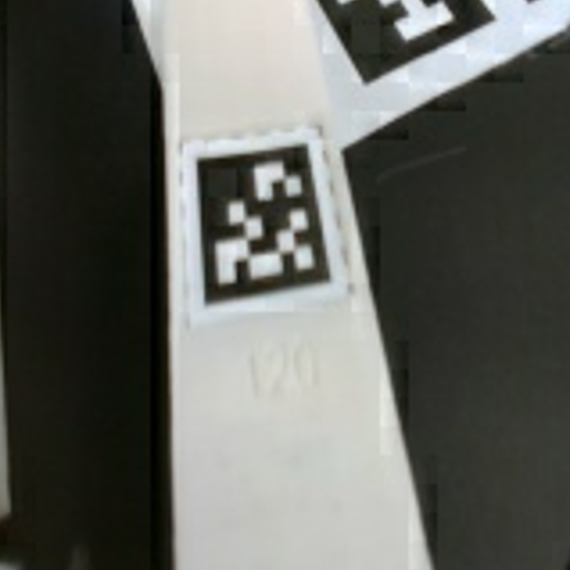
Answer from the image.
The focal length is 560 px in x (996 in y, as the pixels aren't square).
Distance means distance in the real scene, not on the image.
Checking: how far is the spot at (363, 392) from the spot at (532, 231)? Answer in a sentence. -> The straight-line distance between the spot at (363, 392) and the spot at (532, 231) is 7.7 cm.
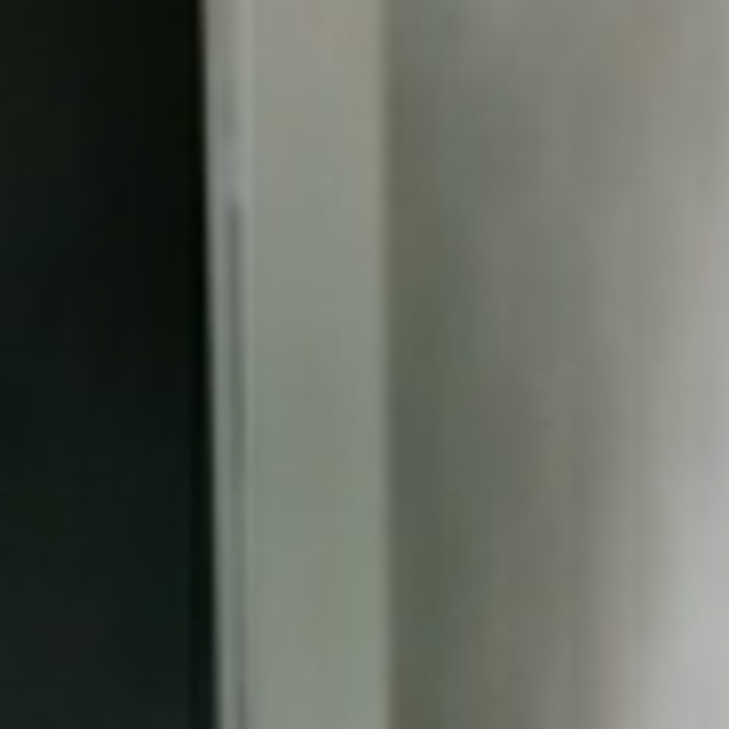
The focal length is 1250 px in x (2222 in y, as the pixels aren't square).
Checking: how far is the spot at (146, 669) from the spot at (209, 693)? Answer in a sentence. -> The straight-line distance between the spot at (146, 669) and the spot at (209, 693) is 0.5 cm.
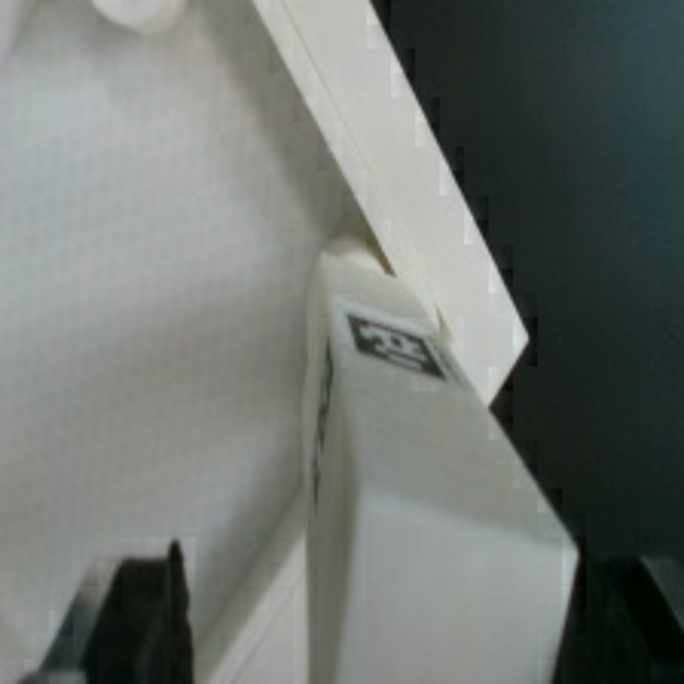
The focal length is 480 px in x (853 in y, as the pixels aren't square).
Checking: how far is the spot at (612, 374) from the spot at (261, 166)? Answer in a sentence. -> The straight-line distance between the spot at (612, 374) and the spot at (261, 166) is 16.0 cm.
